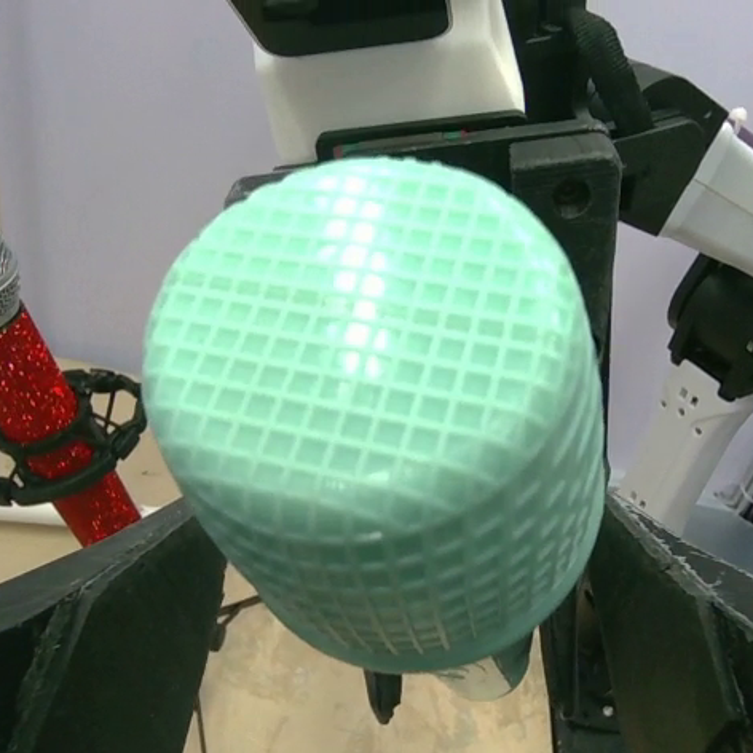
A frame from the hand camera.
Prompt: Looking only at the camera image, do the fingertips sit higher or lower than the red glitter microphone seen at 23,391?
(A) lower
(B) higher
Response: A

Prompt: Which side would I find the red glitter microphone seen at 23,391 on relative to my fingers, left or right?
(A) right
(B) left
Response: B

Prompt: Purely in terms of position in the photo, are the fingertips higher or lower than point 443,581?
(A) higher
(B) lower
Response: A

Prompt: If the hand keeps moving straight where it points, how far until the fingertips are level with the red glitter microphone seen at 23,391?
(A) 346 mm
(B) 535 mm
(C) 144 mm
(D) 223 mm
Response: C

